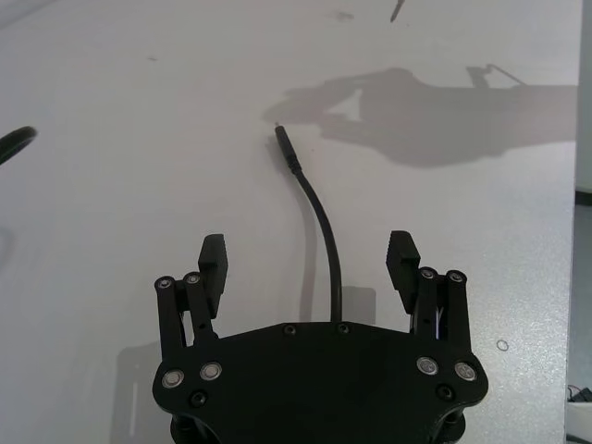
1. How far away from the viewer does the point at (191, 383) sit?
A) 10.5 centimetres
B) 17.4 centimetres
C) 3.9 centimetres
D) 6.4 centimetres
A
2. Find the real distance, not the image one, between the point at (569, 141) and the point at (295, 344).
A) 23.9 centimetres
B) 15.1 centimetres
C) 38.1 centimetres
A
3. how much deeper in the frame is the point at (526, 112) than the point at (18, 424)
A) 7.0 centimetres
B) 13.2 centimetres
A
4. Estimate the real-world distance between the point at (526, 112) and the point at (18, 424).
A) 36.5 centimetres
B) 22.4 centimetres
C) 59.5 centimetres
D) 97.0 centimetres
A
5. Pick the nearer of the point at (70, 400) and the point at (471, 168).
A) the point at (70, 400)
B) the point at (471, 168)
A
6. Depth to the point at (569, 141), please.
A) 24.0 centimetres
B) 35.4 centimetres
A
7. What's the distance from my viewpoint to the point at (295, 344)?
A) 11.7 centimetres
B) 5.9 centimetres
A
